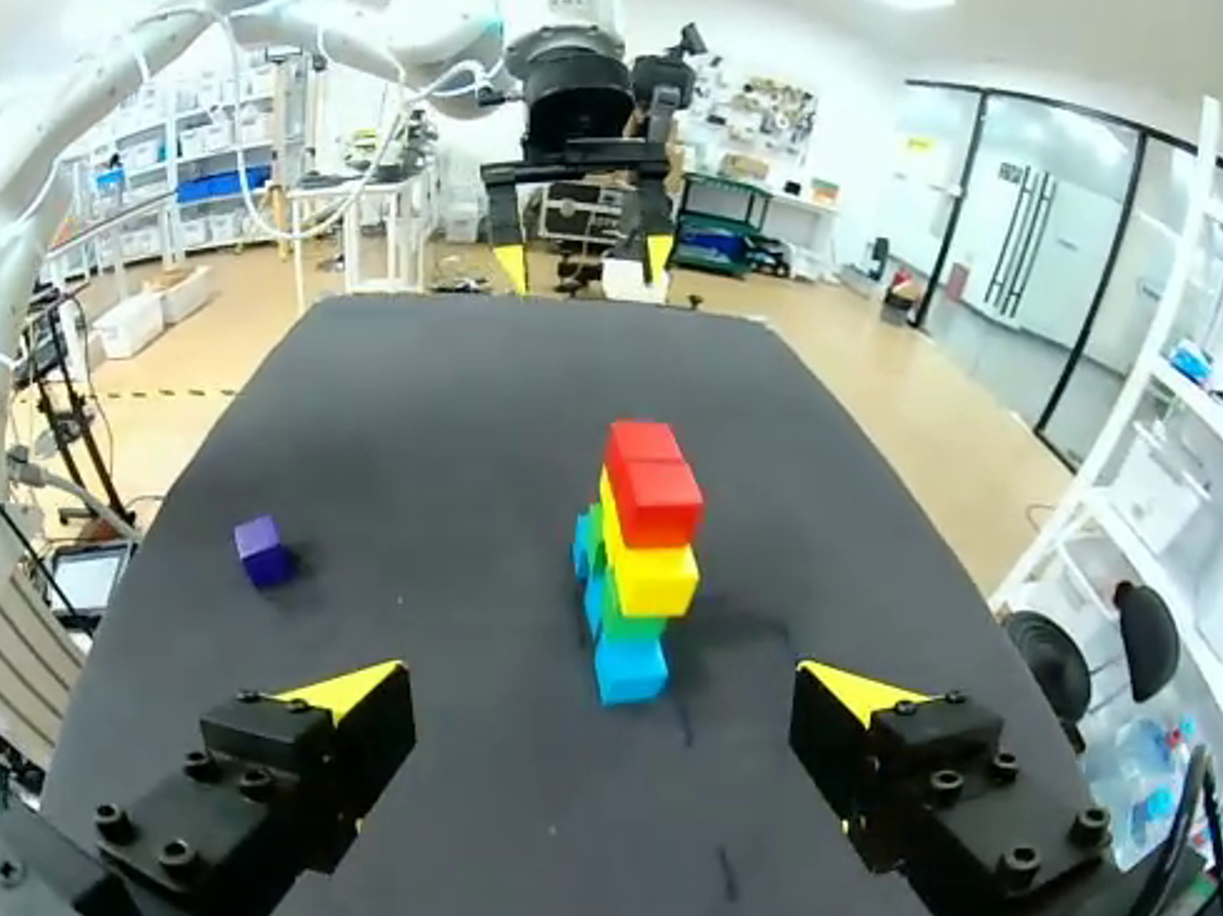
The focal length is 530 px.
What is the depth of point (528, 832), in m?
0.204
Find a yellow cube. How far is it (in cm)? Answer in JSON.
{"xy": [659, 579], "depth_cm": 23.1}
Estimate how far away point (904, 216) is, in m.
3.920
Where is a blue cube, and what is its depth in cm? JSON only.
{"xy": [631, 666], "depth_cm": 25.6}
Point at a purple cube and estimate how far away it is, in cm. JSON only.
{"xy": [263, 554], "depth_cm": 26.5}
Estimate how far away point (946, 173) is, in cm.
327.6
